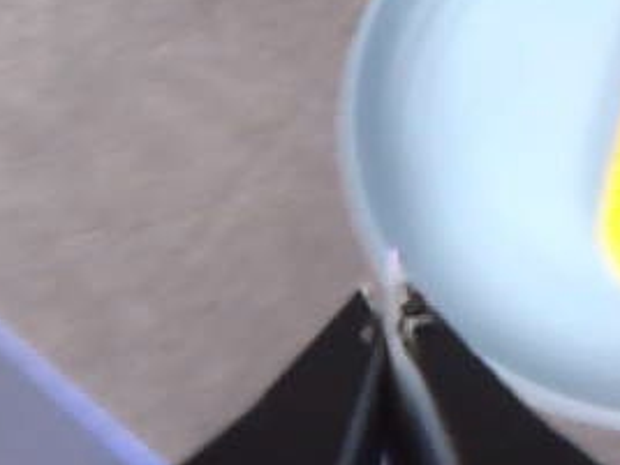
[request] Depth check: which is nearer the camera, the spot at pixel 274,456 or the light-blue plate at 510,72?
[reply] spot at pixel 274,456
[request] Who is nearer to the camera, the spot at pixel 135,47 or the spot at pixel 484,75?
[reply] spot at pixel 484,75
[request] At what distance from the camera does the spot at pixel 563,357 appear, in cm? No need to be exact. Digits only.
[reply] 30
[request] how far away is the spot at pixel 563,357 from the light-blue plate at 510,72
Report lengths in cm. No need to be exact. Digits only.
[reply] 10
